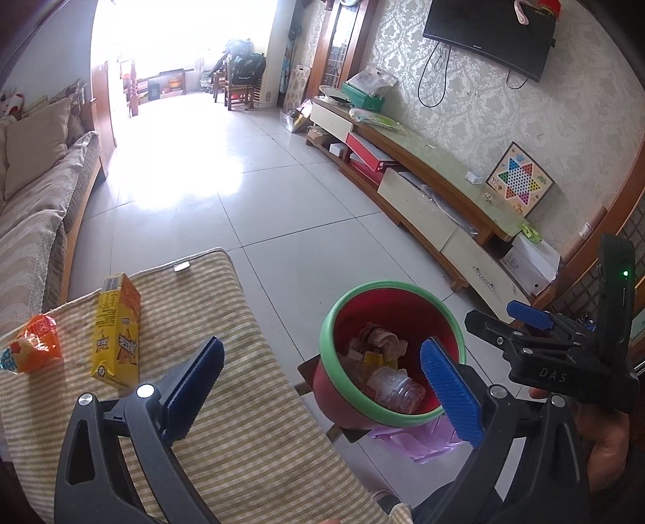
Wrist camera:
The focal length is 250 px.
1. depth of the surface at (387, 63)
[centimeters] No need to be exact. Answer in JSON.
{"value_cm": 126}
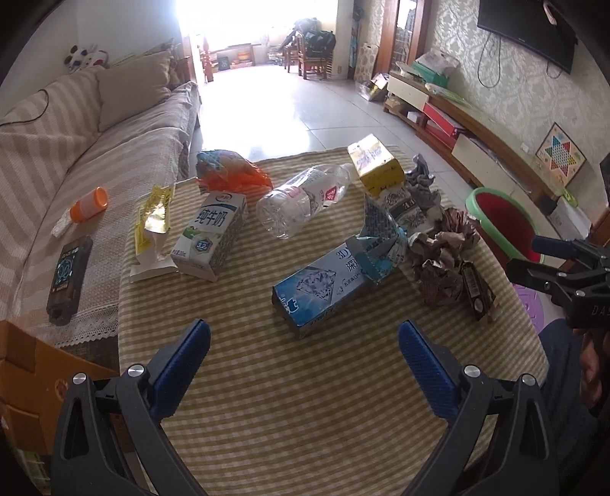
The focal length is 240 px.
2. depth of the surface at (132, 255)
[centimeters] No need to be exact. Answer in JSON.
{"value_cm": 27}
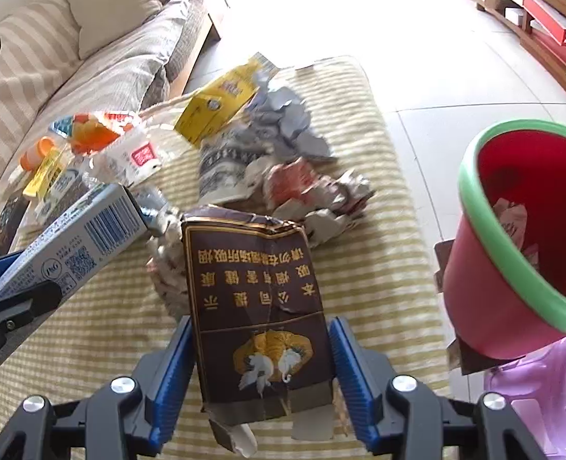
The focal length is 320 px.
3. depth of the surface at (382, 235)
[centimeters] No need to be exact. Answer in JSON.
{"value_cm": 23}
